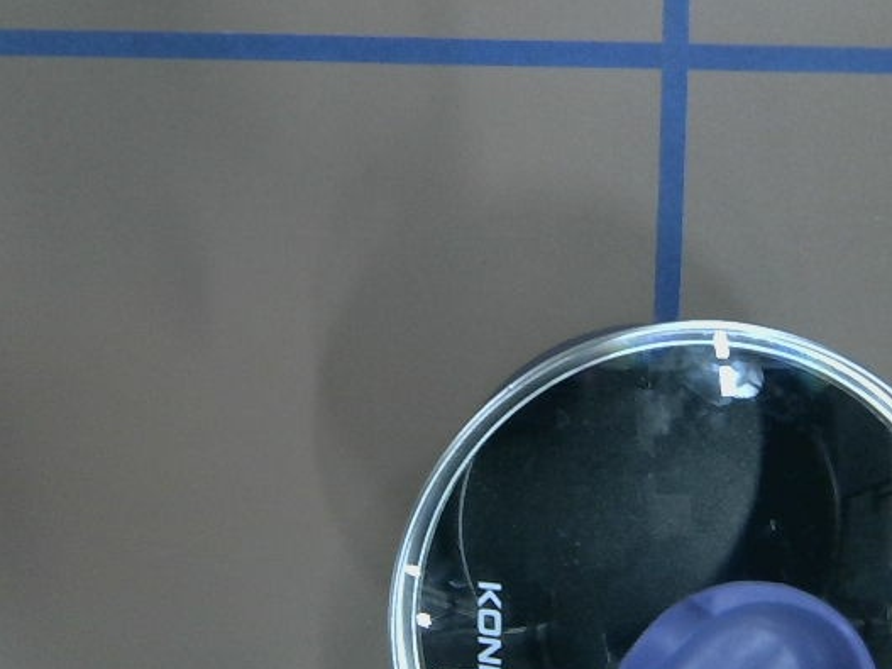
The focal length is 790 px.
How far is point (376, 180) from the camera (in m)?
0.306
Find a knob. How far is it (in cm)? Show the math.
Location: (750, 657)
Opposite edges: (632, 647), (867, 647)
Apparent span = 867 - 632 = 235 px
True span: about 5.4 cm
Depth = focal length * true span / apparent span = 790 * 5.4 / 235 = 18.2 cm
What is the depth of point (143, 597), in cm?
31.5
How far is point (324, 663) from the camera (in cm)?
31.8
